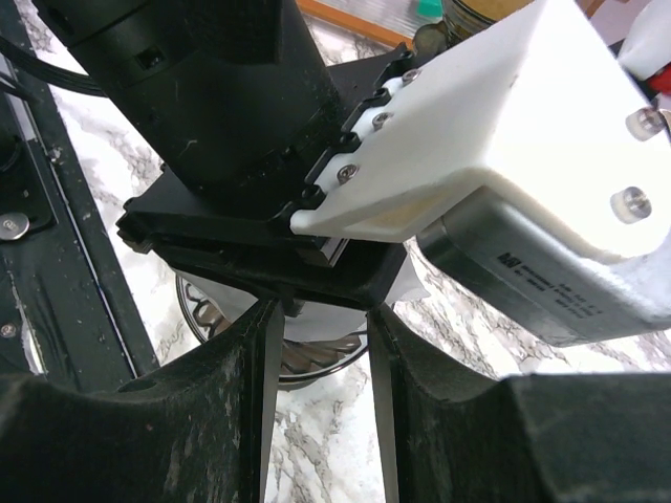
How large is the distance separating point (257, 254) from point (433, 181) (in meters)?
0.070

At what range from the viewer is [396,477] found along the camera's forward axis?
0.238ft

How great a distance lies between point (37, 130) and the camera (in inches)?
17.25

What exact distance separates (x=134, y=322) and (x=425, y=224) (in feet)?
1.204

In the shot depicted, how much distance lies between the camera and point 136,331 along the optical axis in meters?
0.374

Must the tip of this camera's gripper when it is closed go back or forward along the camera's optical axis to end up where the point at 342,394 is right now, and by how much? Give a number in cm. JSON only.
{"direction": "forward", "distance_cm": 22.8}

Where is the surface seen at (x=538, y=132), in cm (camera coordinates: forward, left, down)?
(6.6, -3.2, -2.0)

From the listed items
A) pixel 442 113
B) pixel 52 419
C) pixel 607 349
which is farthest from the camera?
pixel 607 349

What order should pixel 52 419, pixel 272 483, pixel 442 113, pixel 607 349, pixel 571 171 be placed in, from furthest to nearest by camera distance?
pixel 607 349, pixel 272 483, pixel 442 113, pixel 571 171, pixel 52 419

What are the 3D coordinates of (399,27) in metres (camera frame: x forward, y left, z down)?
(0.581, -0.087, -0.323)

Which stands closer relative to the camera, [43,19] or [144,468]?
[144,468]

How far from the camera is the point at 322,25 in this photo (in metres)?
0.560

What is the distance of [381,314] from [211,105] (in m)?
0.072

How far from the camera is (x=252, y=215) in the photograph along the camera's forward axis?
102mm

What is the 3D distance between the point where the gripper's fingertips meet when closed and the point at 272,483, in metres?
0.263

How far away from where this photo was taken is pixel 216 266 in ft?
0.444

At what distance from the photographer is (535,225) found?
0.068m

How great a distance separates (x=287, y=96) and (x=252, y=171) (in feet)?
0.071

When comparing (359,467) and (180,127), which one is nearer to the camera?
(180,127)

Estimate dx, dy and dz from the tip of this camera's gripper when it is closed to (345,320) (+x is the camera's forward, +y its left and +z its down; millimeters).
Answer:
(27, -9, 9)

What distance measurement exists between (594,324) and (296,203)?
0.070 m

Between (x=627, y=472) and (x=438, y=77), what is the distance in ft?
0.295

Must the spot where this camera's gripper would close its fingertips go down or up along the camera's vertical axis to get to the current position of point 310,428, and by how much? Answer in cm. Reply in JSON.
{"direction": "down", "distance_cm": 13.4}

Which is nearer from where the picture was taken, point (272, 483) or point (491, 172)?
point (491, 172)

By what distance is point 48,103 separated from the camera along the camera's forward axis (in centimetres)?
45.3

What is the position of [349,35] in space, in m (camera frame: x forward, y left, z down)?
(0.561, -0.015, -0.301)

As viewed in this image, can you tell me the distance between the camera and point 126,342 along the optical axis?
369 mm
